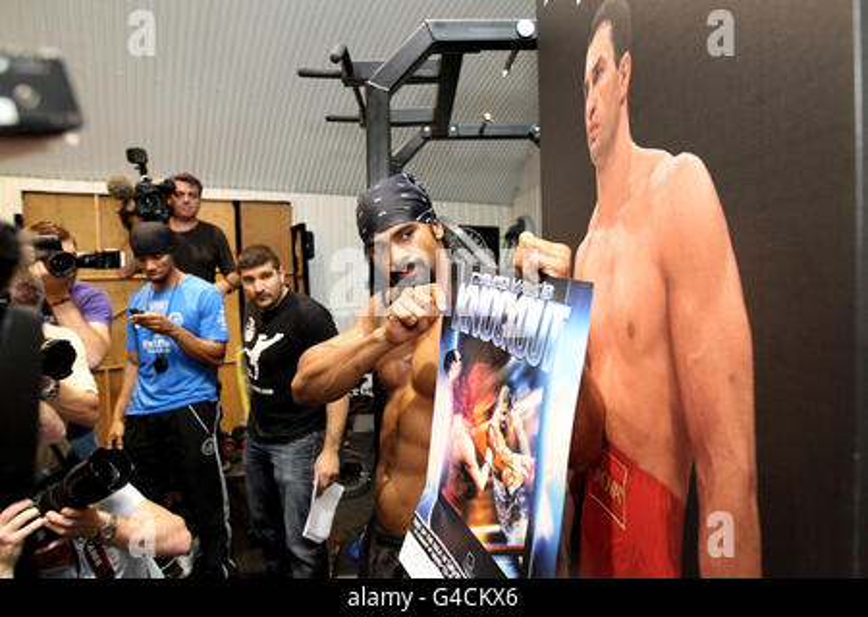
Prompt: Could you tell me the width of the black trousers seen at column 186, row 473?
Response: Maybe 1.1ft.

